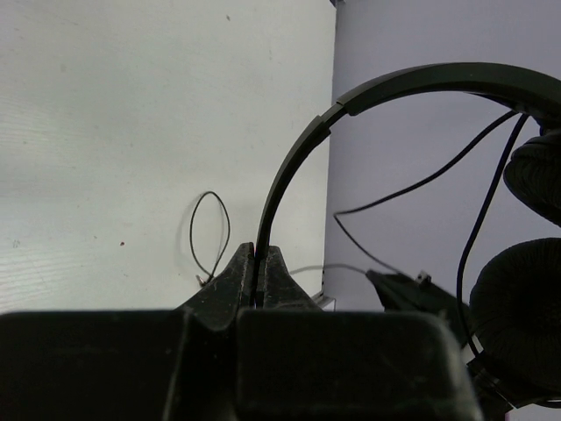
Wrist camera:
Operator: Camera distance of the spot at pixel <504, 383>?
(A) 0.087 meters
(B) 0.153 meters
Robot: B
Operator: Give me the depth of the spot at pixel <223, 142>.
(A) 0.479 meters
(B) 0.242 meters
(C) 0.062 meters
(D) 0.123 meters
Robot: A
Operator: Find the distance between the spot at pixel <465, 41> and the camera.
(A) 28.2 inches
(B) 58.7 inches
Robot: A
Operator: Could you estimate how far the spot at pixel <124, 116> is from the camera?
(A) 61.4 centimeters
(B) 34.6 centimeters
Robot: B
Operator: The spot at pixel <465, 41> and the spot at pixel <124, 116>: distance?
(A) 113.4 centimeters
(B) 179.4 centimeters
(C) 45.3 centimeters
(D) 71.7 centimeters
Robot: D
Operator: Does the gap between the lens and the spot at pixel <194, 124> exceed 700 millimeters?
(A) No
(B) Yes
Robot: A
